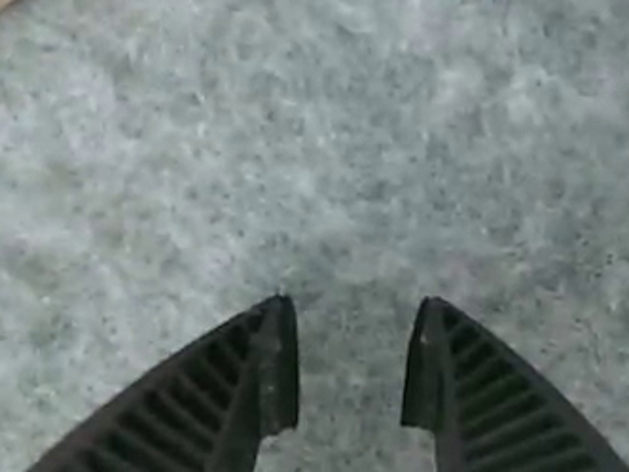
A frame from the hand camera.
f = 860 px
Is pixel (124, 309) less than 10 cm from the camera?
no
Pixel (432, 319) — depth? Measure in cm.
12.4 cm
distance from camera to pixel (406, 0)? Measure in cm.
13.1 cm
